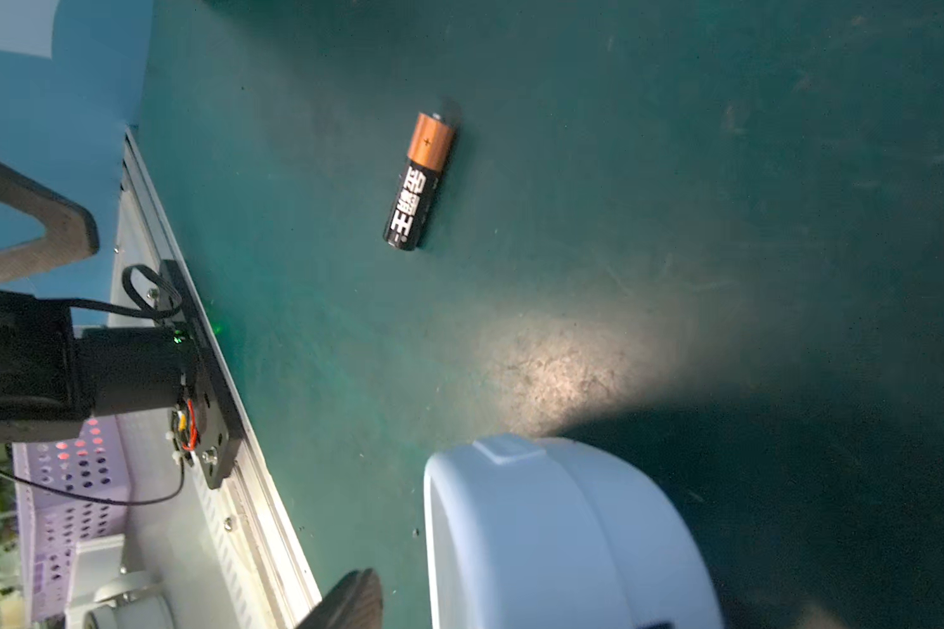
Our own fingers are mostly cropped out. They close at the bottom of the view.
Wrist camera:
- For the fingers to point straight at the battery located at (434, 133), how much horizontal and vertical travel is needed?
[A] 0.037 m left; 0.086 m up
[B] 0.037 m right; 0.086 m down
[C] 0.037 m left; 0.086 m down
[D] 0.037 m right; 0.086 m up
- A
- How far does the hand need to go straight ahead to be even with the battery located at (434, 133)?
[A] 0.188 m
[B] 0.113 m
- B
